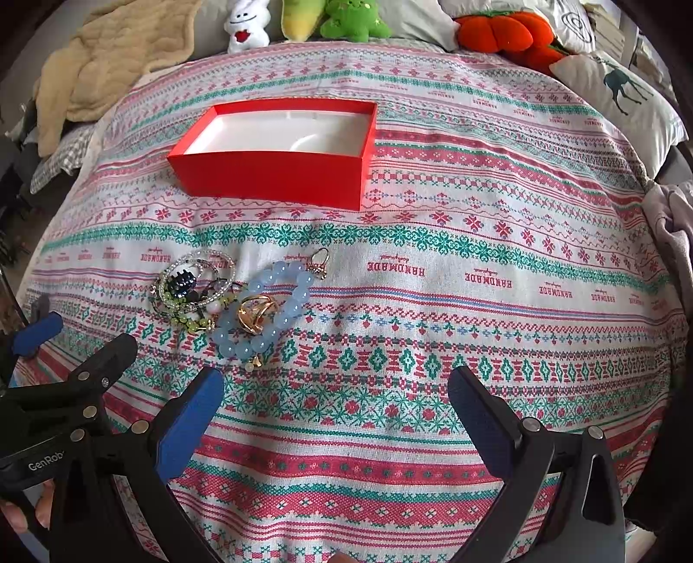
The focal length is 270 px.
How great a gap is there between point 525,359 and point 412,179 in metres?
0.181

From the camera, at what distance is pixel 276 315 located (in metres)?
0.175

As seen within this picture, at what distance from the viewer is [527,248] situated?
18.5 cm

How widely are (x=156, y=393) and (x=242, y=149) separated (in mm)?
217

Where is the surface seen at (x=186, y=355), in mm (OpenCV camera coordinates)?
(-105, 43, 159)

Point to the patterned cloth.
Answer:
[433,303]

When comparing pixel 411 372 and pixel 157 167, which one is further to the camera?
pixel 157 167

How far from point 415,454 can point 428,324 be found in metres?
0.085

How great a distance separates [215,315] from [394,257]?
0.135 m

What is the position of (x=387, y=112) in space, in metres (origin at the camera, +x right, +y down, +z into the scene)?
(0.057, -0.210, 0.256)

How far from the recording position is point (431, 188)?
0.719 feet

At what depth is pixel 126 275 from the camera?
0.641 feet

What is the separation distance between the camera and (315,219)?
20.1 centimetres

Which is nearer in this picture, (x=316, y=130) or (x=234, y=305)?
(x=234, y=305)

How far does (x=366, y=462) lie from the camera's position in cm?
12.5

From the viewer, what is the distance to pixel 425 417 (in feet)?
0.432

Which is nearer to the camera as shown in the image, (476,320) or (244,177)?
(476,320)

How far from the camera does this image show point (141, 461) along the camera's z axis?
0.046 metres
